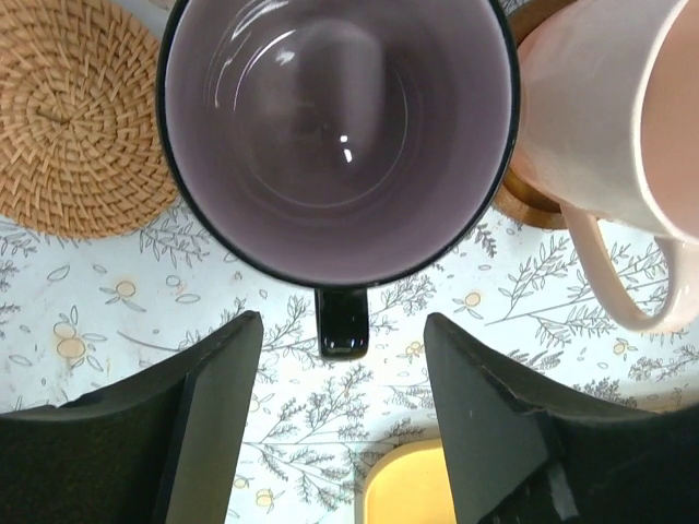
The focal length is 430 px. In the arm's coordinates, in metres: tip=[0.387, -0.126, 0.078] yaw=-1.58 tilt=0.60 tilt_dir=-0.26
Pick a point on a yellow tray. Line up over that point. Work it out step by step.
Yellow tray: at (406, 491)
Going straight down, the gripper lands at: (341, 320)
Gap right in the picture ≈ 0.051 m
Gap up in the picture ≈ -0.152 m
Picture right, in the arm's axes = (cos(yaw), sin(yaw)) = (cos(-1.58), sin(-1.58)) = (-0.009, -1.000)
Picture up, in the arm's axes = (-sin(yaw), cos(yaw)) = (1.000, -0.009)
Move = gap right * picture right + gap up * picture up = 0.051 * (-0.009, -1.000) + (-0.152) * (1.000, -0.009) = (-0.152, -0.050) m
Goal = tip + move = (0.387, -0.126) + (-0.152, -0.050) = (0.235, -0.176) m
Length of the move = sqrt((-0.152)^2 + (-0.050)^2) = 0.160 m
Lined up to begin with (within 0.02 m)? 0.160 >= 0.02, so no
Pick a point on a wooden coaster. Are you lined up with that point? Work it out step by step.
Wooden coaster: at (518, 201)
Going straight down, the gripper lands at: (341, 320)
Gap right in the picture ≈ 0.095 m
Gap up in the picture ≈ 0.032 m
Picture right, in the arm's axes = (cos(yaw), sin(yaw)) = (cos(-1.58), sin(-1.58)) = (-0.009, -1.000)
Picture up, in the arm's axes = (-sin(yaw), cos(yaw)) = (1.000, -0.009)
Move = gap right * picture right + gap up * picture up = 0.095 * (-0.009, -1.000) + 0.032 * (1.000, -0.009) = (0.031, -0.095) m
Goal = tip + move = (0.387, -0.126) + (0.031, -0.095) = (0.418, -0.221) m
Length of the move = sqrt(0.031^2 + (-0.095)^2) = 0.100 m
Lined up (within 0.02 m)? 0.100 >= 0.02, so no
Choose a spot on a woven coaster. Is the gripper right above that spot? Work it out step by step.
Woven coaster: at (85, 174)
Going straight down, the gripper lands at: (341, 320)
Gap right in the picture ≈ -0.100 m
Gap up in the picture ≈ 0.047 m
Picture right, in the arm's axes = (cos(yaw), sin(yaw)) = (cos(-1.58), sin(-1.58)) = (-0.009, -1.000)
Picture up, in the arm's axes = (-sin(yaw), cos(yaw)) = (1.000, -0.009)
Move = gap right * picture right + gap up * picture up = -0.100 * (-0.009, -1.000) + 0.047 * (1.000, -0.009) = (0.048, 0.100) m
Goal = tip + move = (0.387, -0.126) + (0.048, 0.100) = (0.435, -0.026) m
Length of the move = sqrt(0.048^2 + 0.100^2) = 0.111 m
Lined up (within 0.02 m)? 0.111 >= 0.02, so no
